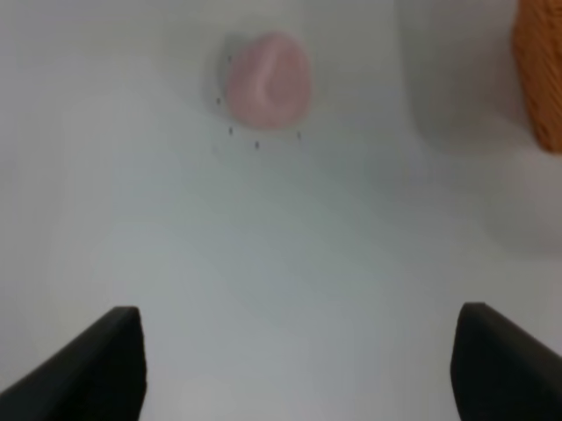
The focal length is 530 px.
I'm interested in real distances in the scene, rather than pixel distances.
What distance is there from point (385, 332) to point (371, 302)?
2.4 cm

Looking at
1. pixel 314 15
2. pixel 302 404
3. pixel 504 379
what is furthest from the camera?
pixel 314 15

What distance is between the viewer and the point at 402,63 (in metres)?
0.440

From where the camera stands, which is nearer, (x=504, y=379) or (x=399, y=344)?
(x=504, y=379)

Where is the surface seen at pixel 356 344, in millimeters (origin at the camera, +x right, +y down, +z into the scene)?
(52, 95, 389)

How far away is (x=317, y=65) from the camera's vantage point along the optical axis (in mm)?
434

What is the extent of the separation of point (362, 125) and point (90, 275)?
235mm

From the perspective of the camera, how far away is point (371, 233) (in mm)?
407

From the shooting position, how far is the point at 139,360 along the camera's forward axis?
10.4cm

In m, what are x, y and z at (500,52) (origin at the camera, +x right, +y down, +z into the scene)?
(0.178, -0.135, 0.448)

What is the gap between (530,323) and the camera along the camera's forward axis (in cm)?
40.2

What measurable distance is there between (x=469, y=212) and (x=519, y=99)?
4.21 inches

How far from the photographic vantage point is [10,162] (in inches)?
15.68

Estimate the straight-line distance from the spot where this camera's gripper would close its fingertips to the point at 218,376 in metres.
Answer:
0.272

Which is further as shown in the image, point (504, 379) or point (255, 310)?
point (255, 310)

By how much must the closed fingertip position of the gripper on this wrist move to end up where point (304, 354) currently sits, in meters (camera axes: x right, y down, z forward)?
(0.010, 0.072, 0.261)

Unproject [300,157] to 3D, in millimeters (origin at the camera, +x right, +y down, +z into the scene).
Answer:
(12, -44, 416)

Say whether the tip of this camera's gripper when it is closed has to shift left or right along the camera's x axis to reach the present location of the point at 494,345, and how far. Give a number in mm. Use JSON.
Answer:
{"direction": "right", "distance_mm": 36}

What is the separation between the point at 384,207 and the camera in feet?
1.353

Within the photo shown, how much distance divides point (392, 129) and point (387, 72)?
49 millimetres

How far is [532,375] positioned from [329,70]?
373 mm

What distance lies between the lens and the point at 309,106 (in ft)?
1.400

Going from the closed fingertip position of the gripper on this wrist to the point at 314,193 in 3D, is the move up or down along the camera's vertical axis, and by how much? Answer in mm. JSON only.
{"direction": "up", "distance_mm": 46}

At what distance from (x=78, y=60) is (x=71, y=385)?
38.5cm

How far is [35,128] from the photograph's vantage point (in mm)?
405

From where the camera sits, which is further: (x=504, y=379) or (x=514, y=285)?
(x=514, y=285)

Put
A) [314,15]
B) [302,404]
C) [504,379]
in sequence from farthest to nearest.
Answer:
[314,15] → [302,404] → [504,379]
